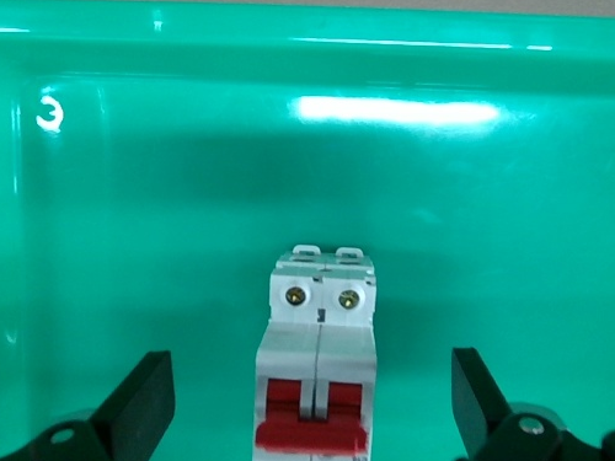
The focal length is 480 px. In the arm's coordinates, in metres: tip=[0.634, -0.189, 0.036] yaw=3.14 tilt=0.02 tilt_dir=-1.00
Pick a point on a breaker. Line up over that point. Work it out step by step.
Breaker: at (317, 349)
Where the gripper would land: (312, 358)
Offset right in the image: about 0.003 m
Offset up in the image: about 0.011 m
Image right, in the arm's axes = (cos(yaw), sin(yaw)) = (cos(3.14), sin(3.14)) = (-1.000, 0.002)
Image up, in the arm's axes = (-sin(yaw), cos(yaw)) = (-0.002, -1.000)
Move = offset right * image right + offset up * image up = 0.003 * (-1.000, 0.002) + 0.011 * (-0.002, -1.000) = (-0.003, -0.011) m
Goal = tip + move = (0.634, -0.189) + (-0.003, -0.011) = (0.631, -0.200) m
Length of the move = sqrt((-0.003)^2 + (-0.011)^2) = 0.011 m
Lined up already (within 0.02 m)? 0.011 < 0.02, so yes
